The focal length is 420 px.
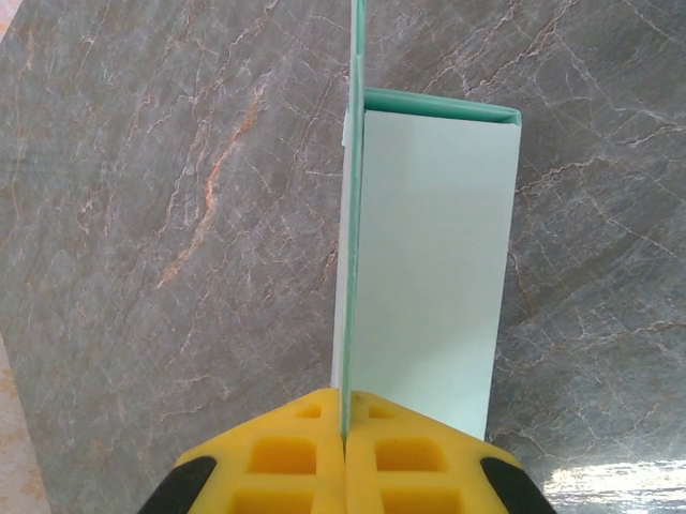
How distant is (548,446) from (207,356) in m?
0.230

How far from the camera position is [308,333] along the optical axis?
0.254 m

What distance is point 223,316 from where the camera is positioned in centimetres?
29.5

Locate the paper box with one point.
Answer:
(434, 268)

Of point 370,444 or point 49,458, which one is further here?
point 49,458

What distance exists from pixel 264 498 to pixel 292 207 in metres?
0.202

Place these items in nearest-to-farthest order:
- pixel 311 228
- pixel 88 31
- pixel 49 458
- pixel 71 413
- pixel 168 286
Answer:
pixel 311 228 < pixel 168 286 < pixel 88 31 < pixel 71 413 < pixel 49 458

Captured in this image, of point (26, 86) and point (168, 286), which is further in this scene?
point (26, 86)

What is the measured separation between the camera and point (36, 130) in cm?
41.6

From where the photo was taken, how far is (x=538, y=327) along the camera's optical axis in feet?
0.599

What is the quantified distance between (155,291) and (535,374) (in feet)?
0.925

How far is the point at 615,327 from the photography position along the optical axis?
0.167 m

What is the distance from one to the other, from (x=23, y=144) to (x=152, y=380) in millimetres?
296

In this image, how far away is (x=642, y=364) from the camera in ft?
0.535

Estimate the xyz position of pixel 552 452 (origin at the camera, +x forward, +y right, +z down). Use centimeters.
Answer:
(18.5, 9.2, 8.9)

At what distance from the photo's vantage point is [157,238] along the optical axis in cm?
32.6

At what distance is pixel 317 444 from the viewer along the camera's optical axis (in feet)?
0.227

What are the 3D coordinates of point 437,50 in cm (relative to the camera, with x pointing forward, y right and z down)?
(19.3, 4.2, -9.4)
